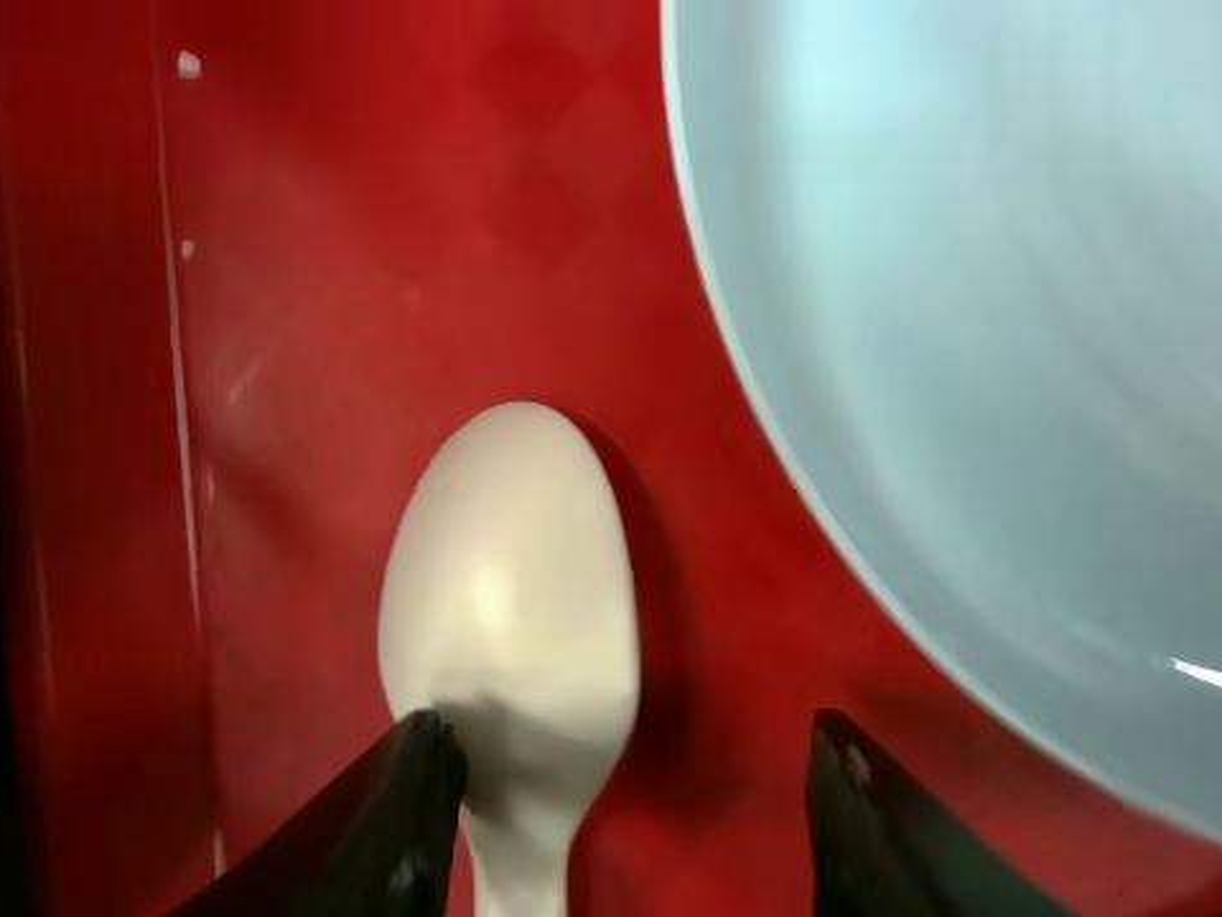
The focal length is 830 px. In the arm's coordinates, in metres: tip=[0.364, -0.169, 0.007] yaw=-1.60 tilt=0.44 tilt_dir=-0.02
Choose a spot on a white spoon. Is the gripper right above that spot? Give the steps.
White spoon: pixel (512, 612)
Spot straight below the gripper: (627, 753)
Error right in the picture ~ -0.013 m
Error up in the picture ~ 0.017 m
Picture right, in the arm's axes = (cos(yaw), sin(yaw)) = (cos(-1.60), sin(-1.60)) = (-0.029, -1.000)
Picture up, in the arm's axes = (-sin(yaw), cos(yaw)) = (1.000, -0.029)
Move = error right * picture right + error up * picture up = -0.013 * (-0.029, -1.000) + 0.017 * (1.000, -0.029) = (0.017, 0.013) m
New position = tip + move = (0.364, -0.169) + (0.017, 0.013) = (0.381, -0.156) m
Length of the move = sqrt(0.017**2 + 0.013**2) = 0.021 m
Lined up (within 0.02 m)? 0.021 >= 0.02, so no
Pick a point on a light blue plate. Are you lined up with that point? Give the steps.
Light blue plate: pixel (1093, 332)
Spot straight below the gripper: (627, 753)
Error right in the picture ~ 0.059 m
Error up in the picture ~ 0.050 m
Picture right, in the arm's axes = (cos(yaw), sin(yaw)) = (cos(-1.60), sin(-1.60)) = (-0.029, -1.000)
Picture up, in the arm's axes = (-sin(yaw), cos(yaw)) = (1.000, -0.029)
Move = error right * picture right + error up * picture up = 0.059 * (-0.029, -1.000) + 0.050 * (1.000, -0.029) = (0.048, -0.060) m
New position = tip + move = (0.364, -0.169) + (0.048, -0.060) = (0.412, -0.229) m
Length of the move = sqrt(0.048**2 + (-0.060)**2) = 0.077 m
Lined up (within 0.02 m)? 0.077 >= 0.02, so no
